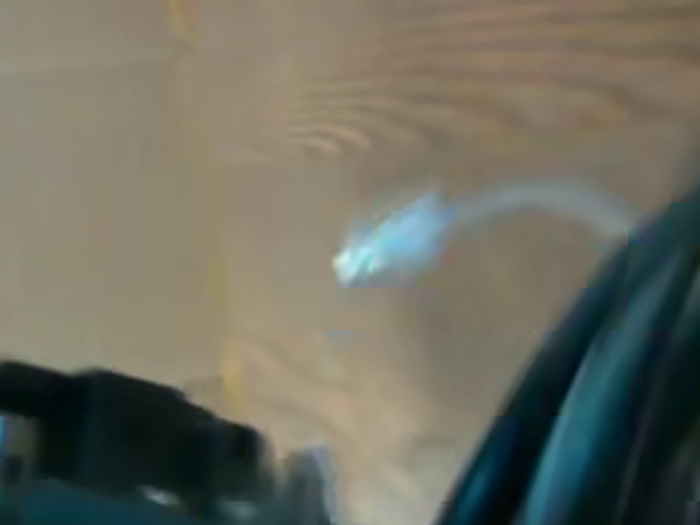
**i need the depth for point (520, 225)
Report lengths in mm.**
414

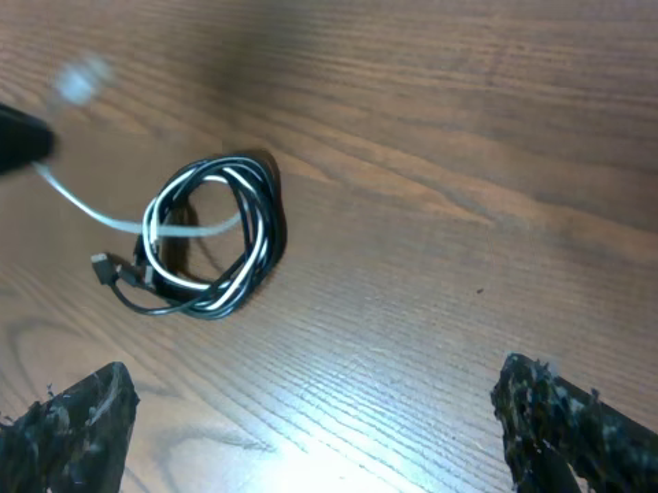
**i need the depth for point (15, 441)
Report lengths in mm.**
62

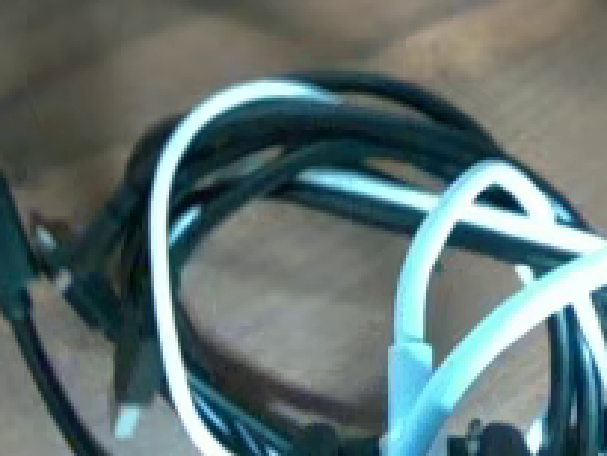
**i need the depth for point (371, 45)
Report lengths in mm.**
262

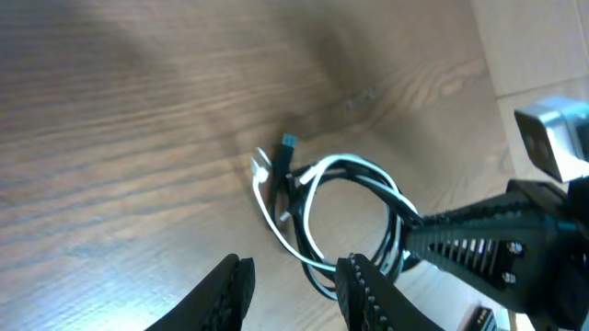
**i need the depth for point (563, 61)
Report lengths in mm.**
627

